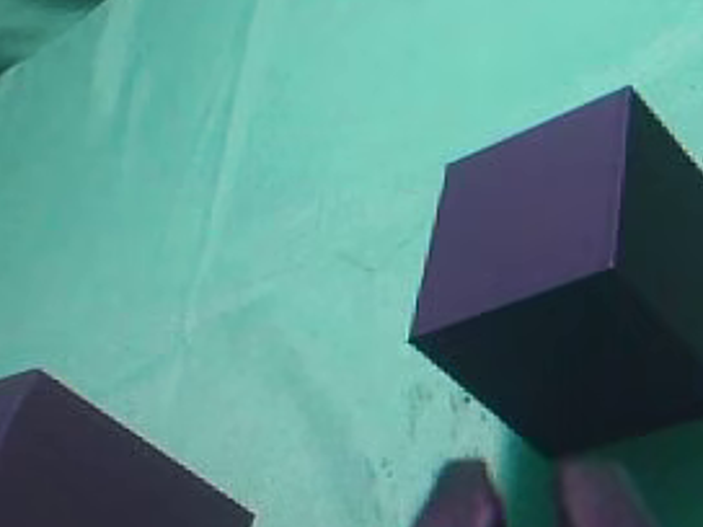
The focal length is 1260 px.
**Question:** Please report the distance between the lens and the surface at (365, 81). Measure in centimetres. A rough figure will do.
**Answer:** Maybe 50 centimetres.

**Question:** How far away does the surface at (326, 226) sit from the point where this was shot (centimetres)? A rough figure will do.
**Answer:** Maybe 45 centimetres.

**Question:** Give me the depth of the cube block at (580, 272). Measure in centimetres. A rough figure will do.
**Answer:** 25 centimetres.

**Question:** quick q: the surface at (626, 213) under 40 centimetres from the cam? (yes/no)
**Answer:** Yes.

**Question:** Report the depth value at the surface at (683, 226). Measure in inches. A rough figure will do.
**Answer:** Somewhere near 11 inches.

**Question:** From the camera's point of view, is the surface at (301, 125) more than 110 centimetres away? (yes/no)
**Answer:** No.

